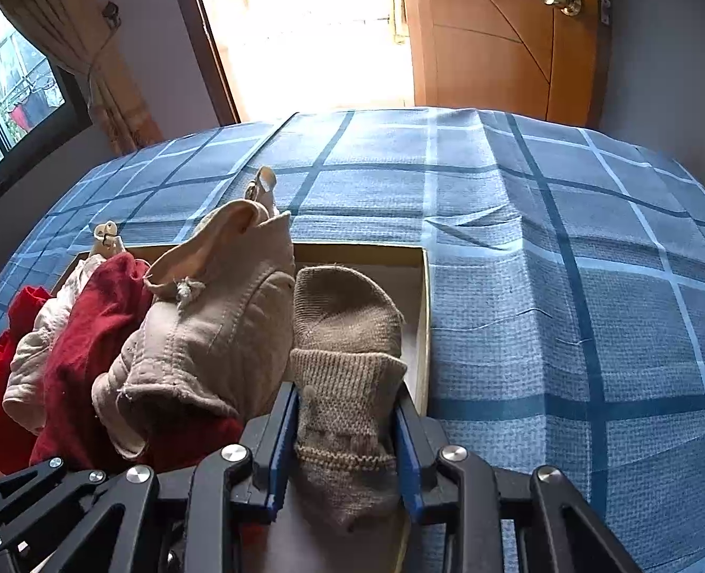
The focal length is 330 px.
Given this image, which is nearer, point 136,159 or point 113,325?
point 113,325

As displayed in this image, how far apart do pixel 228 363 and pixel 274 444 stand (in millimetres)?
38

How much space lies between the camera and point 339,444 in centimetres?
9.1

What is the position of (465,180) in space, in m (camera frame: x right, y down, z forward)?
(0.081, -0.076, 0.215)

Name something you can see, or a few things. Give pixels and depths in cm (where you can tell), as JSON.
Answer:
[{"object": "blue checked bedsheet", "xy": [575, 287], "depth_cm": 14.4}, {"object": "grey-brown knitted sock", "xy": [343, 367], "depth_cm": 10.0}, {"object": "shallow cardboard-coloured drawer", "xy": [421, 313]}]

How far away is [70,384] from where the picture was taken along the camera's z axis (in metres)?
0.087

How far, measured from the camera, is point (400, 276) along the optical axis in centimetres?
15.8

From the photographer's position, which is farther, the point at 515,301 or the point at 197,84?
the point at 197,84

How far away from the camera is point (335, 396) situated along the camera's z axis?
0.097 metres

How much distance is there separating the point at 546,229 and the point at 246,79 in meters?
1.271

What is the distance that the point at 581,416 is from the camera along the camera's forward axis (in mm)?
102

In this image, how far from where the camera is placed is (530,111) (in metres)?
0.528

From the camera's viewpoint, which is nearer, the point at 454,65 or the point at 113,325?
the point at 113,325

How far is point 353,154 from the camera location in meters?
0.264

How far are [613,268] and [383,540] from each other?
0.187m

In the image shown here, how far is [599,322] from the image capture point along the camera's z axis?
0.423 ft

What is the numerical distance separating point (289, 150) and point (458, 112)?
187 mm

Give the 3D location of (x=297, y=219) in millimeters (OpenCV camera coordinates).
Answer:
(-36, -45, 211)
